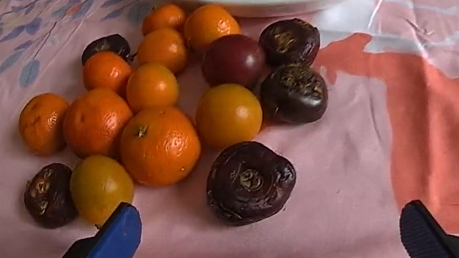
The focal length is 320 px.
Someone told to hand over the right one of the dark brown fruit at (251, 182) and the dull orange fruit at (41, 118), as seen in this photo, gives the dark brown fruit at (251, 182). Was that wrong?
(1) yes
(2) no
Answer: 2
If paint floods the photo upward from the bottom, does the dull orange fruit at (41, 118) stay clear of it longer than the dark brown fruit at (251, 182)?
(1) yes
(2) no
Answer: 1
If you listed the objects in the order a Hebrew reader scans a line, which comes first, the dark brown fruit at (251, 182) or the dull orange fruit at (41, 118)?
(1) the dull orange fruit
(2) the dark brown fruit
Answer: 2
